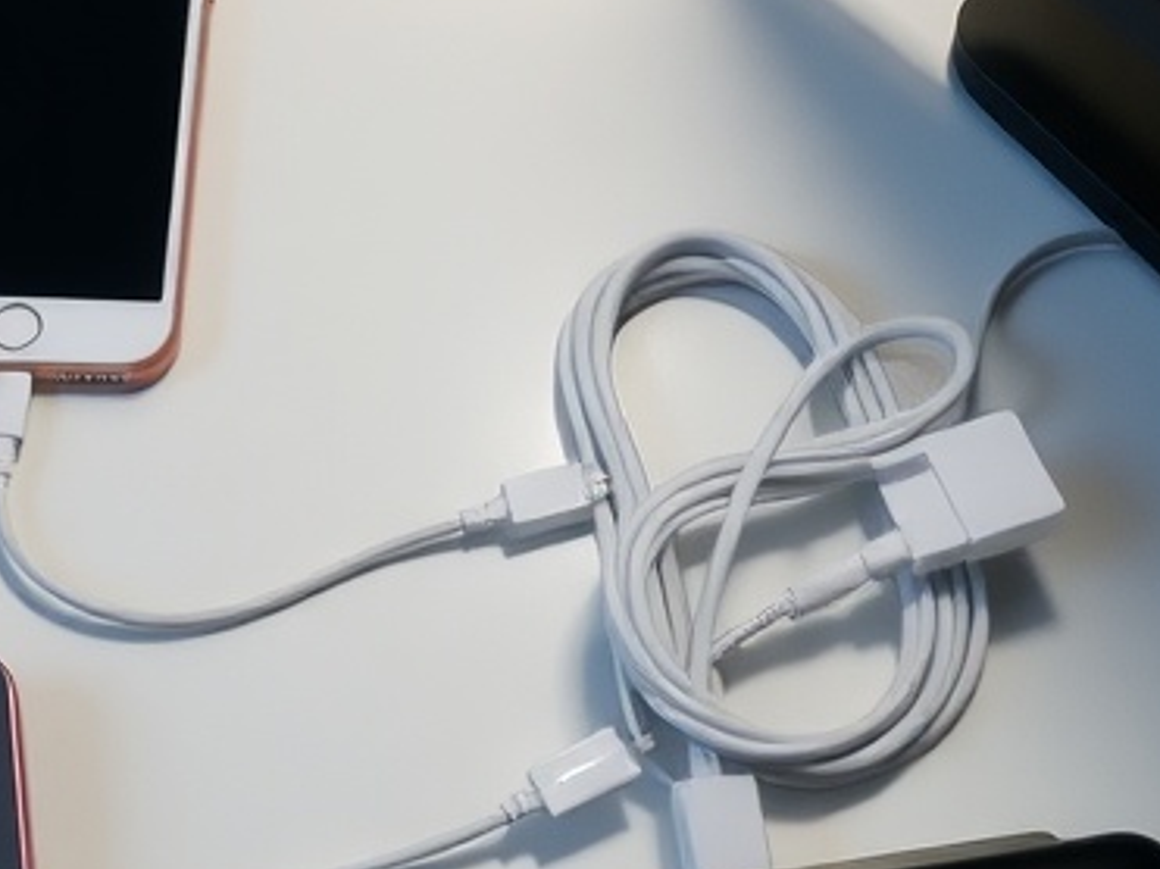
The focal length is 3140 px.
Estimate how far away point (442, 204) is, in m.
0.666
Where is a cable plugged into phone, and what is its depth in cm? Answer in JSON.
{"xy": [692, 557], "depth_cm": 63.1}
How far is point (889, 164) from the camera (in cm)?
67.9
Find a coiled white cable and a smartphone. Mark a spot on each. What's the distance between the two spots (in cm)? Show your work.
Coiled white cable: at (758, 482), depth ≈ 62.1 cm
Smartphone: at (39, 123), depth ≈ 65.5 cm
Gap across the image ≈ 16.5 cm
Depth gap = 65.5 − 62.1 = 3.4 cm
Total distance = √(gap across the image² + depth gap²) = √(16.5² + 3.4²) = 16.8 cm
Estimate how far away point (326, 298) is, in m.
0.654
